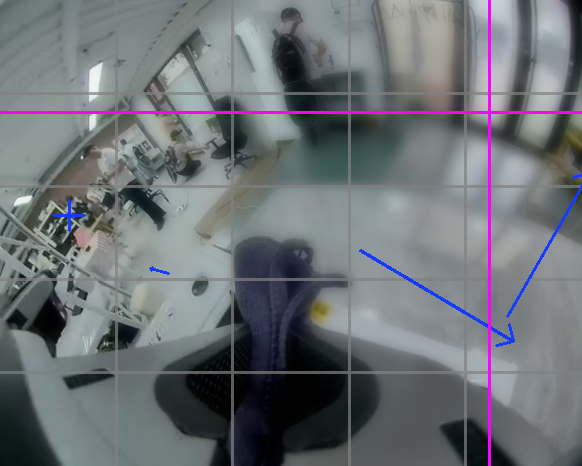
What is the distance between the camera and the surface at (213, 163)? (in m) approximately 3.29 metres
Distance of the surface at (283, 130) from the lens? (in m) approximately 2.19 metres
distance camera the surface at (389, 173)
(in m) approximately 1.36 metres
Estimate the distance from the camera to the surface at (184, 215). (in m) approximately 2.35 metres
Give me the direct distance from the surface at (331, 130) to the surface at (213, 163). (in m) approximately 2.51 metres
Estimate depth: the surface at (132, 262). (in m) approximately 2.07 metres
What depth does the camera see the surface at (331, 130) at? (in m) approximately 2.11 metres
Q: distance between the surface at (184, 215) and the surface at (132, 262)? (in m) approximately 1.24 metres
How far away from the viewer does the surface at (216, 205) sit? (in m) approximately 2.04 metres
